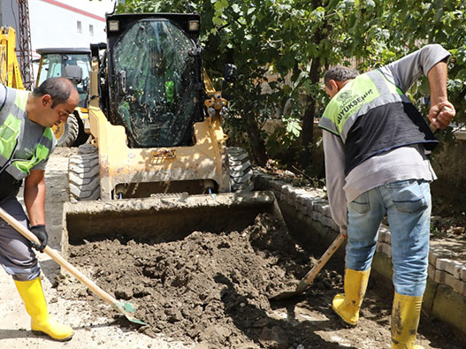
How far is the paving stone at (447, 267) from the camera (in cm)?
346.5
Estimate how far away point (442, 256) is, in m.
3.805
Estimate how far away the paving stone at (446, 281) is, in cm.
345.6
